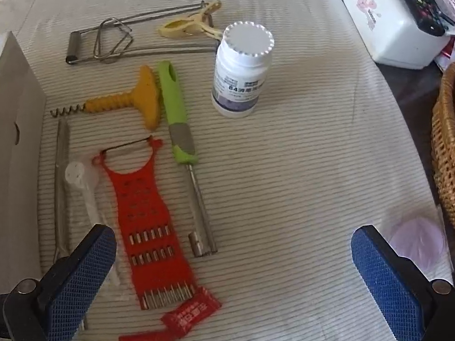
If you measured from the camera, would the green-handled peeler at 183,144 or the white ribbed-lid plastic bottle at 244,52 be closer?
Looking at the green-handled peeler at 183,144 and the white ribbed-lid plastic bottle at 244,52, the camera sits closer to the white ribbed-lid plastic bottle.
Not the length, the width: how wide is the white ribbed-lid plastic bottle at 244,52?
The estimated width of the white ribbed-lid plastic bottle at 244,52 is 4.4 centimeters.
